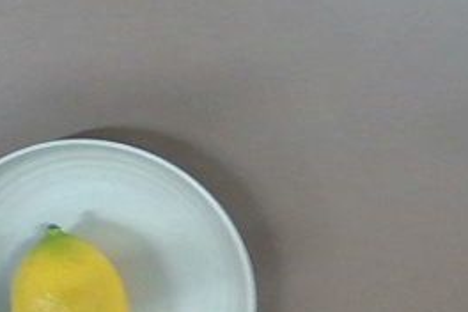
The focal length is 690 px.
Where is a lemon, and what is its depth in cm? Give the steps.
Position in the image: (68, 295)
Opposite edges: (11, 305), (126, 305)
Apparent span = 126 - 11 = 115 px
True span: about 6.3 cm
Distance from the camera = focal length * true span / apparent span = 690 * 6.3 / 115 = 37.8 cm
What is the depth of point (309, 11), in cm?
40.3
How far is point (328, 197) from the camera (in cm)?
42.2
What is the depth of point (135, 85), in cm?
41.2
